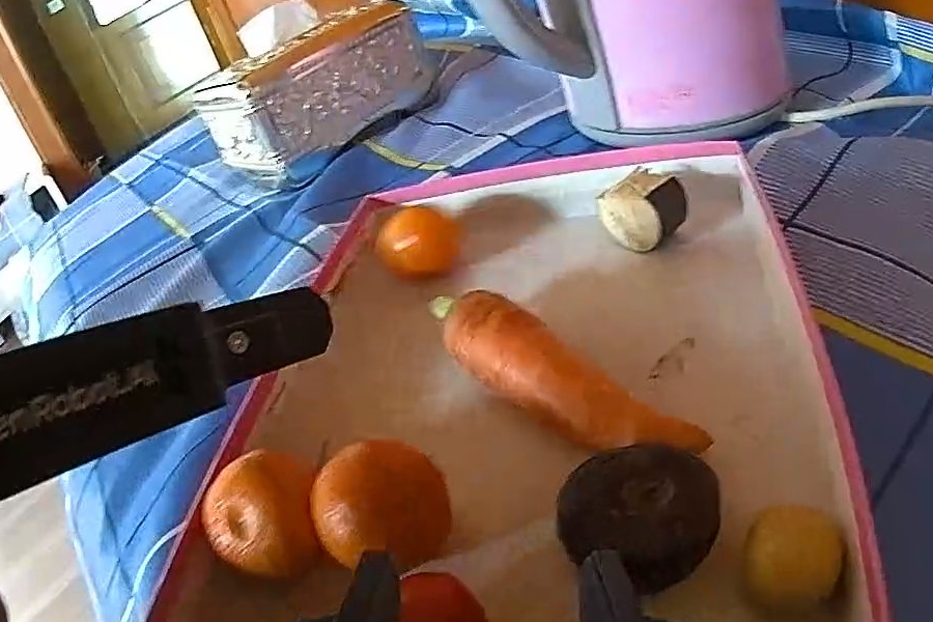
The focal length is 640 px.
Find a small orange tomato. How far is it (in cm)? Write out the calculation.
Pixel: (418, 242)
Edges: (375, 241), (459, 241)
Size in pixels = 459 - 375 = 84 px
Real size ≈ 3.8 cm
Distance from the camera = focal length * real size / size in pixels = 640 * 3.8 / 84 = 29.0 cm
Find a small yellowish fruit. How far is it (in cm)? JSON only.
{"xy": [792, 545], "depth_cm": 13.5}
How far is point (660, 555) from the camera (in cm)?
14.6
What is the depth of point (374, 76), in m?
0.45
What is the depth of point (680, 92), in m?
0.30
